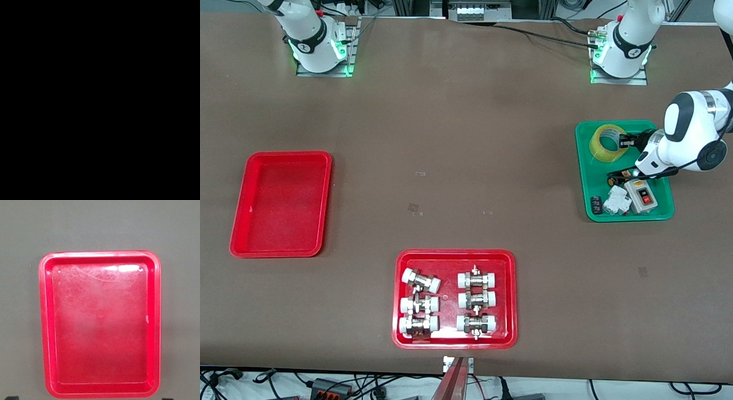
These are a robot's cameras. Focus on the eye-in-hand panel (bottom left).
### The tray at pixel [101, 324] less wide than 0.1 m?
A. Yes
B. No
B

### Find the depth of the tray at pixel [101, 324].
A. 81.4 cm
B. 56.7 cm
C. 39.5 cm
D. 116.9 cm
B

